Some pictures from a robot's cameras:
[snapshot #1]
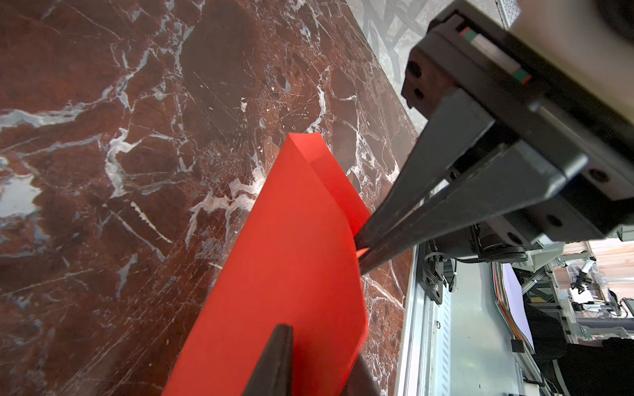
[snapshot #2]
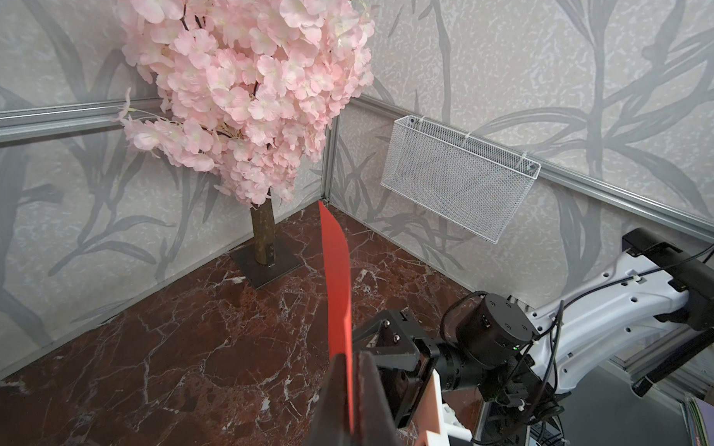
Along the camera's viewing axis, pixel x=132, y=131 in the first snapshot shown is 0.154 meters out.
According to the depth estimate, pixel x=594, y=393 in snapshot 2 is 0.610 meters from the camera.
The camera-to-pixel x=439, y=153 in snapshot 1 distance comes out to 0.096 meters.
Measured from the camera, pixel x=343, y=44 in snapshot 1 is 0.425 meters away.
